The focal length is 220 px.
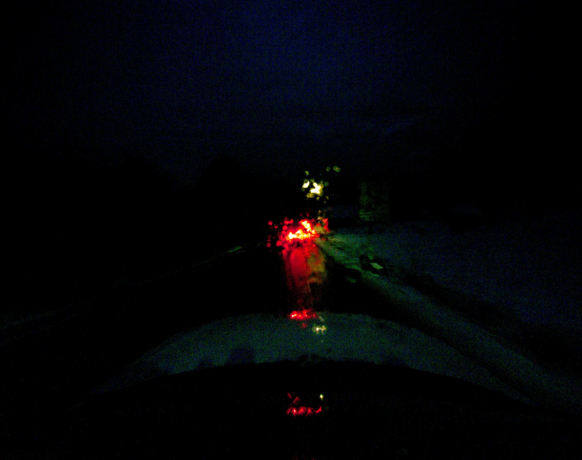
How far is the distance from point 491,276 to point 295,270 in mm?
6318

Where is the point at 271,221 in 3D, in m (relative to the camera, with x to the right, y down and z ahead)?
(-8.08, -2.39, 73.84)

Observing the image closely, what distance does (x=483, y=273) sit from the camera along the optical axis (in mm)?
7377

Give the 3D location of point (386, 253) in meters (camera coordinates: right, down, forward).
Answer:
(5.61, 1.47, 13.43)

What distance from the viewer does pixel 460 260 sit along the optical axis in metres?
9.36

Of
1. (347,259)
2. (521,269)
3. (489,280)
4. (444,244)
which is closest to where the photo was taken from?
(489,280)

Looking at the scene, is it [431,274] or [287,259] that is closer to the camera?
[431,274]

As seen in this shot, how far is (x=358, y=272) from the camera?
7882mm

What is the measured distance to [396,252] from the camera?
13.2 m

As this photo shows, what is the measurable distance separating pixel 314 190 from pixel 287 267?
62.9 ft

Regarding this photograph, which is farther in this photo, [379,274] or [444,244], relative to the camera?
[444,244]

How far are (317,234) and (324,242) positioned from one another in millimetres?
5000

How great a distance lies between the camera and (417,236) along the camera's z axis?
20433mm

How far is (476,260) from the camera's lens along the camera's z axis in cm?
909

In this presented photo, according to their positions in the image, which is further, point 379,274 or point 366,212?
point 366,212

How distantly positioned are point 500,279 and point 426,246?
315 inches

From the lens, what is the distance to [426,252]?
12.1m

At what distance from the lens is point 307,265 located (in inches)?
367

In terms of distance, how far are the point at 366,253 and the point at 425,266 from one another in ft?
14.8

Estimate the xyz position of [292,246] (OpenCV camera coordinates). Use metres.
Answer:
(-0.27, 1.81, 21.92)

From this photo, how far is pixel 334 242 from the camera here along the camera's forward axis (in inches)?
848

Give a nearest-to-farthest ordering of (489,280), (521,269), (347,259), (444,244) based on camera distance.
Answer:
(489,280) → (521,269) → (347,259) → (444,244)

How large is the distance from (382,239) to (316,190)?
9.79 metres
